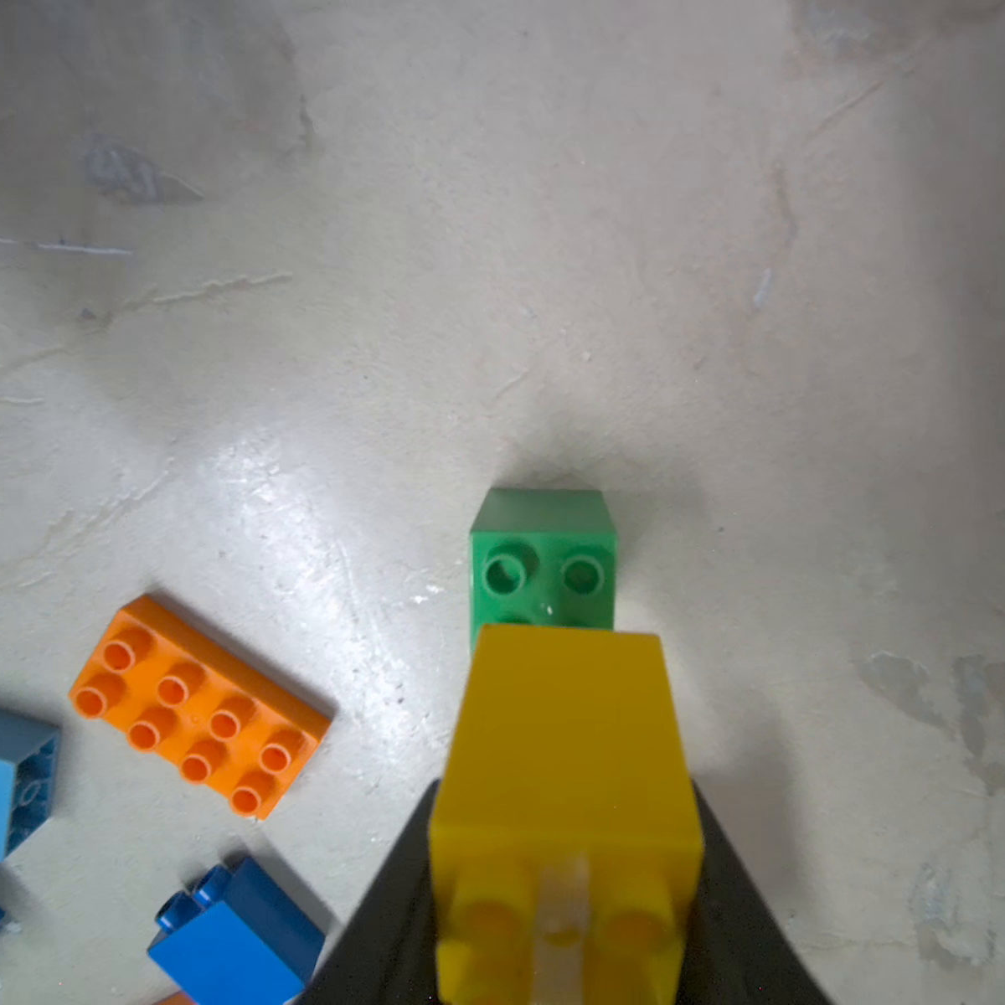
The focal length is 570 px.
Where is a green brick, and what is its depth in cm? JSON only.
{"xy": [542, 535], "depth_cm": 12.3}
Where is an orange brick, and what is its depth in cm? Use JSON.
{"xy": [195, 709], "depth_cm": 16.0}
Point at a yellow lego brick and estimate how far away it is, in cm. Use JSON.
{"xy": [564, 832], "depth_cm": 7.1}
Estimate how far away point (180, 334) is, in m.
0.147
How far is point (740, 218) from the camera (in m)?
0.144
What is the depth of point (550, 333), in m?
0.149
